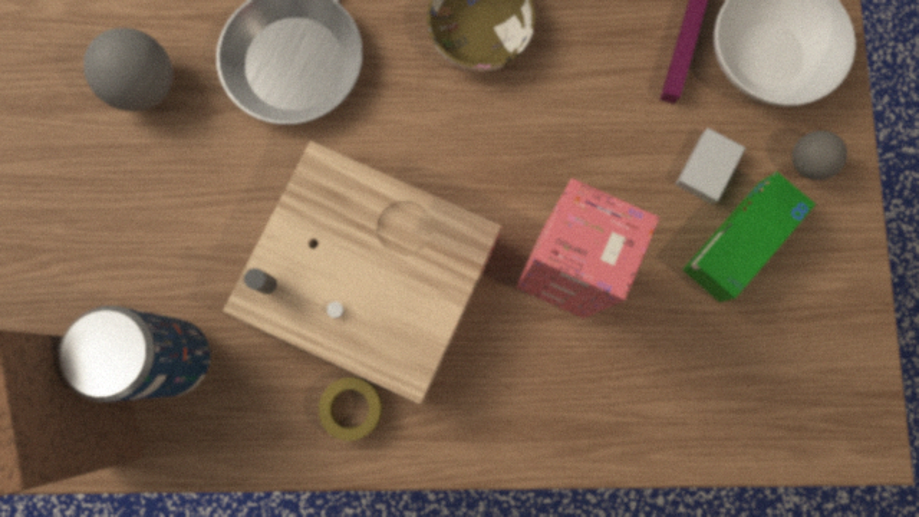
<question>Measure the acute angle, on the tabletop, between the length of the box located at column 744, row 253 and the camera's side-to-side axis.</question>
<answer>47 degrees.</answer>
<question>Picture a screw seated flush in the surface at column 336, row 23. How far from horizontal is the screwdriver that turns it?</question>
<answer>45 degrees.</answer>
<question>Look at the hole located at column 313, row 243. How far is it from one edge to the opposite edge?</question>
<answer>0.009 m.</answer>
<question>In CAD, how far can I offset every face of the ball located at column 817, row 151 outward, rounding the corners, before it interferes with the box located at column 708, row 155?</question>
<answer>0.040 m.</answer>
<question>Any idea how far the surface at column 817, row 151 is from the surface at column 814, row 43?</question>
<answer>0.119 m.</answer>
